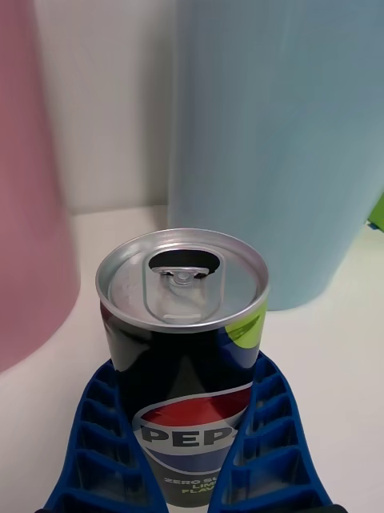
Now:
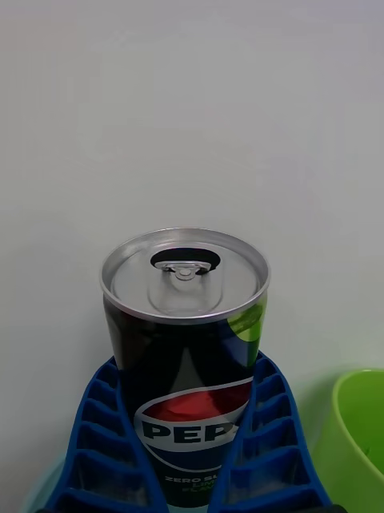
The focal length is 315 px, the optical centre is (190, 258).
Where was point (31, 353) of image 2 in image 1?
out of view
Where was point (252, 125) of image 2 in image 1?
out of view
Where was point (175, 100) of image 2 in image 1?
out of view
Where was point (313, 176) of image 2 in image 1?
out of view
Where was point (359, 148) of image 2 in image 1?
out of view
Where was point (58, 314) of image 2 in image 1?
out of view
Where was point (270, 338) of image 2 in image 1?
out of view
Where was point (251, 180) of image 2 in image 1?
out of view
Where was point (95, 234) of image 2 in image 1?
out of view
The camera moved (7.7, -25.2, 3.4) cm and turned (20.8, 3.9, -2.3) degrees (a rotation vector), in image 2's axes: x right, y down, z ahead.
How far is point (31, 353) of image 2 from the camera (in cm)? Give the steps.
In image 1: out of view, so can't triangulate
Estimated depth ≈ 19.7 cm
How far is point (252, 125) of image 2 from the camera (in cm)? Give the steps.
In image 1: out of view, so can't triangulate
Estimated depth ≈ 19.0 cm
